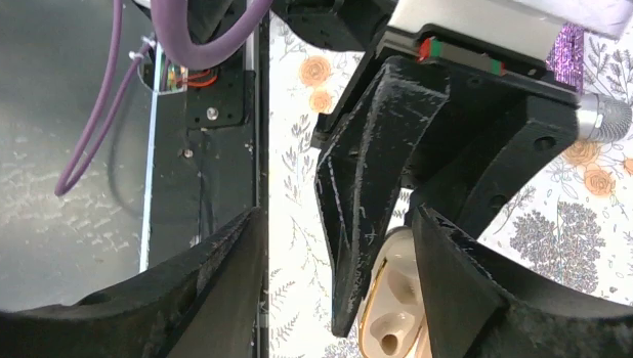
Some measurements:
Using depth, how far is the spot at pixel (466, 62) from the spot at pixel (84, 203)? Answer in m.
0.509 m.

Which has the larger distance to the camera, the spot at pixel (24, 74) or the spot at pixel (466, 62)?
The spot at pixel (24, 74).

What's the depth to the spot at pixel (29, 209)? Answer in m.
0.546 m.

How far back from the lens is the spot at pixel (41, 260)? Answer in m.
0.526 m.

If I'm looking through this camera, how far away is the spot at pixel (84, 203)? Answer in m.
0.535 m.

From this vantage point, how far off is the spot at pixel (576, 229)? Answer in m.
0.431 m.

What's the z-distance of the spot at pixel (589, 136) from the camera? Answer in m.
0.422 m.

